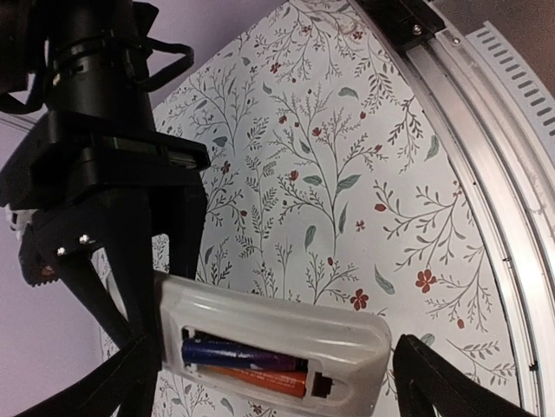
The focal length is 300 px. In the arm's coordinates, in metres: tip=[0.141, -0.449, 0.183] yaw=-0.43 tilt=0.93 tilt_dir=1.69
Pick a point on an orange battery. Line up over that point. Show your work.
Orange battery: at (286, 382)
Going straight down, the gripper lands at: (276, 357)
Offset right in the picture: about 0.001 m
Offset up in the picture: about -0.011 m
Picture right, in the arm's axes = (cos(yaw), sin(yaw)) = (cos(-0.43), sin(-0.43)) = (0.909, -0.417)
Picture up, in the arm's axes = (-sin(yaw), cos(yaw)) = (0.417, 0.909)
Move = offset right * picture right + offset up * picture up = 0.001 * (0.909, -0.417) + (-0.011) * (0.417, 0.909) = (-0.004, -0.010) m
New position = tip + move = (0.141, -0.449) + (-0.004, -0.010) = (0.137, -0.459) m
Length of the move = sqrt((-0.004)^2 + (-0.010)^2) = 0.011 m
Already lined up (within 0.02 m)? 0.011 < 0.02, so yes
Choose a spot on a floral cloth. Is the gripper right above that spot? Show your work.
Floral cloth: at (338, 206)
Going straight down, the gripper lands at: (276, 357)
Offset right in the picture: about -0.048 m (measured parallel to the ground, though from here the point appears right of the landing spot)
Offset up in the picture: about 0.110 m
Picture right, in the arm's axes = (cos(yaw), sin(yaw)) = (cos(-0.43), sin(-0.43)) = (0.909, -0.417)
Picture up, in the arm's axes = (-sin(yaw), cos(yaw)) = (0.417, 0.909)
Move = offset right * picture right + offset up * picture up = -0.048 * (0.909, -0.417) + 0.110 * (0.417, 0.909) = (0.002, 0.120) m
New position = tip + move = (0.141, -0.449) + (0.002, 0.120) = (0.143, -0.329) m
Length of the move = sqrt(0.002^2 + 0.120^2) = 0.120 m
Lined up (within 0.02 m)? 0.120 >= 0.02, so no
